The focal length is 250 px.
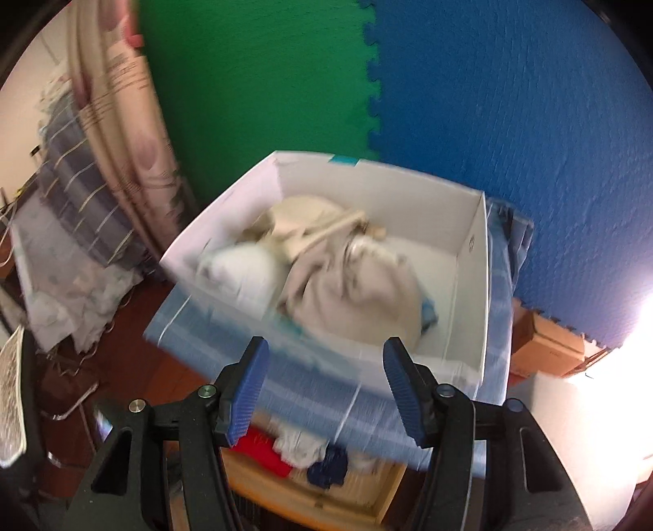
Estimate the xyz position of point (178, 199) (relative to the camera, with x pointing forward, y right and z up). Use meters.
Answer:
(0.505, -0.350, 0.183)

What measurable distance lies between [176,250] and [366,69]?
0.41 m

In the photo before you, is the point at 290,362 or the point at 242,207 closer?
the point at 290,362

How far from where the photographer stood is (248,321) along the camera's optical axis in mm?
216

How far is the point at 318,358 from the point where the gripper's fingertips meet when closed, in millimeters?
89

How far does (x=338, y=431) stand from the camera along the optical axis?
8.17 inches

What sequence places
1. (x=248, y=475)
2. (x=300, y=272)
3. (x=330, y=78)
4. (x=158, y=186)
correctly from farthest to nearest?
(x=158, y=186)
(x=330, y=78)
(x=248, y=475)
(x=300, y=272)

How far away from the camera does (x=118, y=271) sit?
789 millimetres

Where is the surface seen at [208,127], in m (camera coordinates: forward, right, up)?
(0.557, -0.327, 0.414)

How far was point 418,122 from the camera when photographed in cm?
37.1

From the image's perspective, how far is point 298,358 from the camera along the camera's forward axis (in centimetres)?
25.3

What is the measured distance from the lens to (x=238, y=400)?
2.82 inches

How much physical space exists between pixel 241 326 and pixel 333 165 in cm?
23.2

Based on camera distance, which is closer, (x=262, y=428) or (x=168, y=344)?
(x=168, y=344)

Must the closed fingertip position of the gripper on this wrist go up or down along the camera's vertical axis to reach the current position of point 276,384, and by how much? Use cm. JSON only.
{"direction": "down", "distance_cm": 7.5}

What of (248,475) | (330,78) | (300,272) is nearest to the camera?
(300,272)

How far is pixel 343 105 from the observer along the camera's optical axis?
0.41 metres

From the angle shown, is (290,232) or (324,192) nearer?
(290,232)

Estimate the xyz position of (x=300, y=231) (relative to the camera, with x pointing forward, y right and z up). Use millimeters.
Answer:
(238, -25, 42)

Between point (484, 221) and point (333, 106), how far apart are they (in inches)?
14.54

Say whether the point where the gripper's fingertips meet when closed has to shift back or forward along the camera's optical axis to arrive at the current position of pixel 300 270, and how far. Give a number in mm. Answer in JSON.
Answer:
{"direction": "forward", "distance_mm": 104}

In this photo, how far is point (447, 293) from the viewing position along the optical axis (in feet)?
0.97

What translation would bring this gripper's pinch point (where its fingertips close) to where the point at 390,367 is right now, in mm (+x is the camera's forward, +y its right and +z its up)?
(-29, 27, -3)

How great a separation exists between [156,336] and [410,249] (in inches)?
14.81

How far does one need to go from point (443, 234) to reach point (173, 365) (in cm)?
88.3

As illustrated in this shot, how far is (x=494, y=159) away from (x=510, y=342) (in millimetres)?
323

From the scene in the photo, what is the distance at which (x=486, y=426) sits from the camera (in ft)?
0.19
